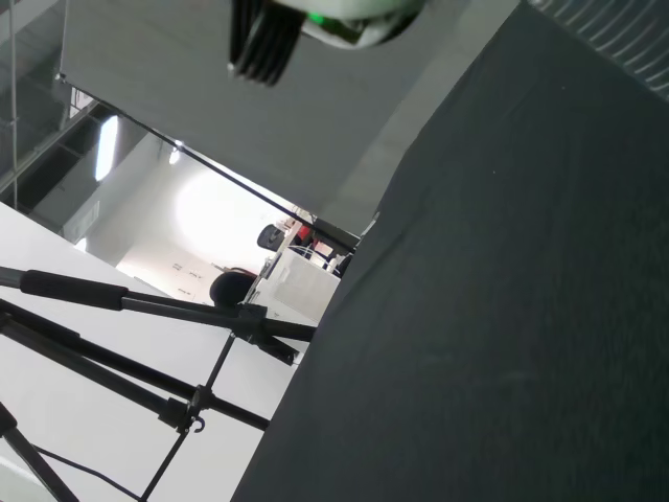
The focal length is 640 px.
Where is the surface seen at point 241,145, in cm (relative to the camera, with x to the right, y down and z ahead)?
(-36.5, -40.7, 244.3)

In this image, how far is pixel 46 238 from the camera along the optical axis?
260.8 centimetres

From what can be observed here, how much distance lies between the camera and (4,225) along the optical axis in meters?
2.568

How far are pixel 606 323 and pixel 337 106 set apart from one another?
196.8cm

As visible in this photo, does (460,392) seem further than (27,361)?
No

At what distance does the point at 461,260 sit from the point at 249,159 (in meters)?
2.212

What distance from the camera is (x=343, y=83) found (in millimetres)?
1993

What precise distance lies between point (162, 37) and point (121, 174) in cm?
732.7

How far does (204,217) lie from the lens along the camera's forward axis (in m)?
9.069

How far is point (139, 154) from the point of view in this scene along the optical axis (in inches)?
354.33

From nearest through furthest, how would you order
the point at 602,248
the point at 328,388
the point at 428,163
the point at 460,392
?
the point at 602,248
the point at 460,392
the point at 328,388
the point at 428,163

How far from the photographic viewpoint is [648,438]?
14.5cm

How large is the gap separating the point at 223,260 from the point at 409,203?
8710 millimetres

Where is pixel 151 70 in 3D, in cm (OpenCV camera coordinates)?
(-65.8, -64.3, 227.3)

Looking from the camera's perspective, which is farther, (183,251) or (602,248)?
(183,251)

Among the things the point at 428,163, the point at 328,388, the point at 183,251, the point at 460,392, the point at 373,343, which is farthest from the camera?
the point at 183,251

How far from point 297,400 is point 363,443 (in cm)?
26.8

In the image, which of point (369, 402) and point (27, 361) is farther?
point (27, 361)

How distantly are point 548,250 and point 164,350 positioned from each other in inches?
91.64

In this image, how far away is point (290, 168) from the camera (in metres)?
2.464

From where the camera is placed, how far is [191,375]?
7.919 ft

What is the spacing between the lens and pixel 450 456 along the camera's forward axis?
0.770 ft

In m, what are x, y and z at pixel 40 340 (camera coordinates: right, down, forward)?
(-0.408, 0.121, 0.886)
